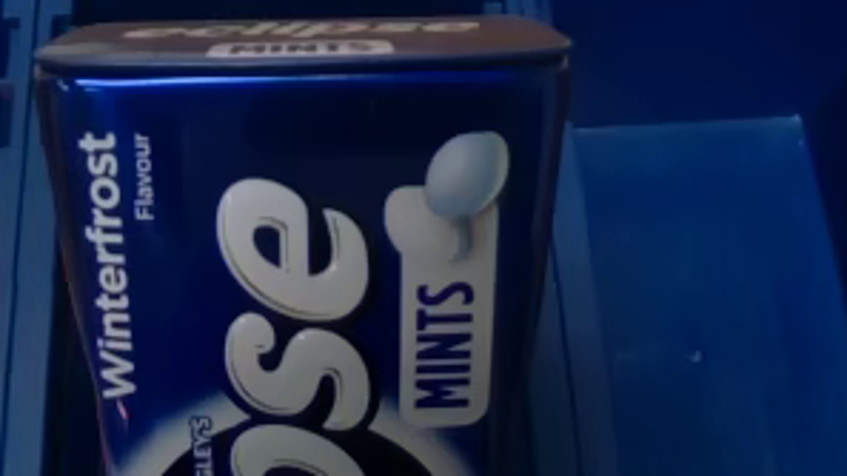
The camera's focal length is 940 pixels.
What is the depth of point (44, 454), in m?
0.163
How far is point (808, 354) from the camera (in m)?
0.241
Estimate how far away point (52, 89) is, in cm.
6.4
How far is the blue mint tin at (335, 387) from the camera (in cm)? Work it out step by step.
Actual span ≈ 3.2 cm
Edges: (98, 387), (523, 387)
Apparent span = 523 - 98 = 425 px
Depth = focal length × actual span / apparent span = 940 × 3.2 / 425 = 7.1 cm
